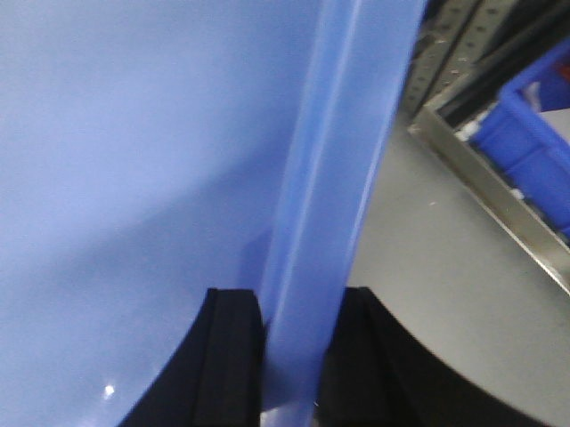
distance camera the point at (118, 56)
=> 0.175 m
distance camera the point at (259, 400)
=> 0.093 m
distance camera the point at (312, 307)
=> 0.093 m
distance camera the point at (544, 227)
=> 0.907 m
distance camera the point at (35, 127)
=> 0.177 m
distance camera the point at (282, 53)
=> 0.173 m
